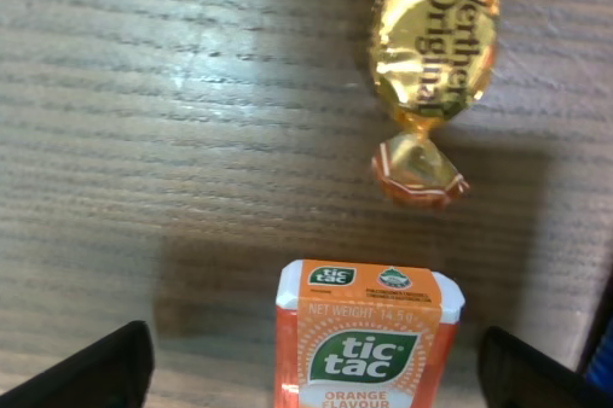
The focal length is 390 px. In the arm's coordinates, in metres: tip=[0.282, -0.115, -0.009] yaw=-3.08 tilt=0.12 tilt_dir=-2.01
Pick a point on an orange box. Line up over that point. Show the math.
Orange box: at (366, 331)
Where the gripper would land: (308, 349)
Offset right in the image ≈ 0.013 m
Offset up in the image ≈ 0.013 m
Image right, in the arm's axes = (cos(yaw), sin(yaw)) = (cos(-3.08), sin(-3.08)) = (-0.998, -0.062)
Image up, in the arm's axes = (-sin(yaw), cos(yaw)) = (0.062, -0.998)
Move = offset right × image right + offset up × image up = 0.013 × (-0.998, -0.062) + 0.013 × (0.062, -0.998) = (-0.012, -0.014) m
Target = tip + move = (0.282, -0.115) + (-0.012, -0.014) = (0.270, -0.129) m
Distance to move = √((-0.012)² + (-0.014)²) = 0.018 m
Already lined up (within 0.02 m)? 0.018 < 0.02, so yes
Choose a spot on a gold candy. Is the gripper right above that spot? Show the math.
Gold candy: at (427, 52)
Where the gripper would land: (308, 349)
Offset right in the image ≈ 0.021 m
Offset up in the image ≈ 0.068 m
Image right, in the arm's axes = (cos(yaw), sin(yaw)) = (cos(-3.08), sin(-3.08)) = (-0.998, -0.062)
Image up, in the arm's axes = (-sin(yaw), cos(yaw)) = (0.062, -0.998)
Move = offset right × image right + offset up × image up = 0.021 × (-0.998, -0.062) + 0.068 × (0.062, -0.998) = (-0.017, -0.069) m
Target = tip + move = (0.282, -0.115) + (-0.017, -0.069) = (0.265, -0.184) m
Distance to move = √((-0.017)² + (-0.069)²) = 0.071 m
Lined up (within 0.02 m)? 0.071 ≥ 0.02, so no
